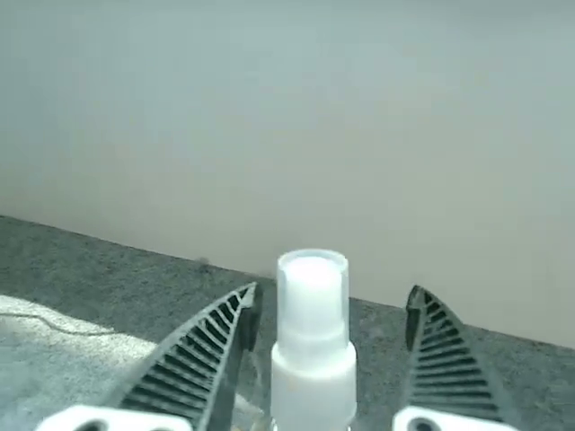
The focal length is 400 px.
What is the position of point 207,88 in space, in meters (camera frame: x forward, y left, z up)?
(0.285, 0.063, 0.090)

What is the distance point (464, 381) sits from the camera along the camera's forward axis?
0.085 meters

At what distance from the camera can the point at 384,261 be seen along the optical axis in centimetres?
29.5

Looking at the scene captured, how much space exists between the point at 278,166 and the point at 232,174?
0.131 feet

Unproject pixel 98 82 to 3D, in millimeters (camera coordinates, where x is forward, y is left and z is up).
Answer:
(315, 154, 104)

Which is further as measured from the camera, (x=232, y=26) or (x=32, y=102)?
(x=32, y=102)

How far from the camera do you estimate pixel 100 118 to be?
1.080 feet

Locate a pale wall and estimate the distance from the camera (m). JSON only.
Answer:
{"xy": [287, 108], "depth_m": 0.271}

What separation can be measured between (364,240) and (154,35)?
0.675 ft

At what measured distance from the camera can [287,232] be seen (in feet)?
1.027

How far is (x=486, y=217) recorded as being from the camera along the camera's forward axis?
0.256 metres

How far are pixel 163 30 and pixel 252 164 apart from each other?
0.109 meters

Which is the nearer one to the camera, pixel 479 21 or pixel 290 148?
pixel 479 21

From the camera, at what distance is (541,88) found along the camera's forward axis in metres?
0.217

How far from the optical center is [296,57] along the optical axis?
0.835 ft

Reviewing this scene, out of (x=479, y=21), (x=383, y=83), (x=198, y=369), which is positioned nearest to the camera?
(x=198, y=369)

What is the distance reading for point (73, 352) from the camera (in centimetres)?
26.3

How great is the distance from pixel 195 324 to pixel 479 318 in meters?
0.246
